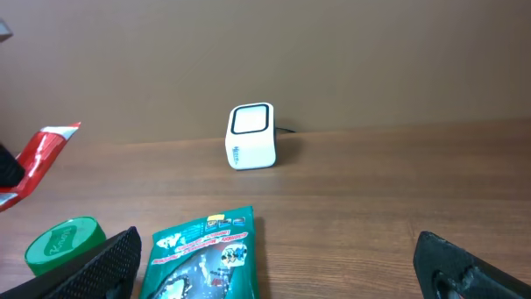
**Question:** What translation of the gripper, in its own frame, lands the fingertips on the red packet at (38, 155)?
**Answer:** left 18.8 cm, then down 3.1 cm, then forward 12.1 cm

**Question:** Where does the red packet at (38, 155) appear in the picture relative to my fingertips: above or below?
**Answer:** above

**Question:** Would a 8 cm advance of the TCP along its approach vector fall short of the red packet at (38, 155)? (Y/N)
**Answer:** Y

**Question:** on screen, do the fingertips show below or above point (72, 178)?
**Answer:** below

